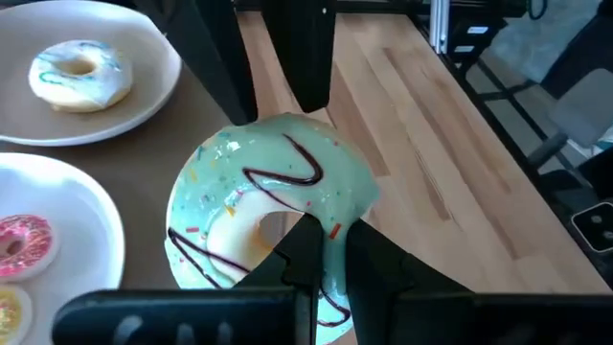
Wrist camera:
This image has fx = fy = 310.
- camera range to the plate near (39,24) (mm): 339
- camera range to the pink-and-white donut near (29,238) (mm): 221
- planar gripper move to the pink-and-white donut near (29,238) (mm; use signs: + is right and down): (-212, 62)
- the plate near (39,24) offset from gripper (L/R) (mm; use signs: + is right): -308
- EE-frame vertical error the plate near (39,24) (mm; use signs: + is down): -97
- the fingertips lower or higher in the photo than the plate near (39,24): lower
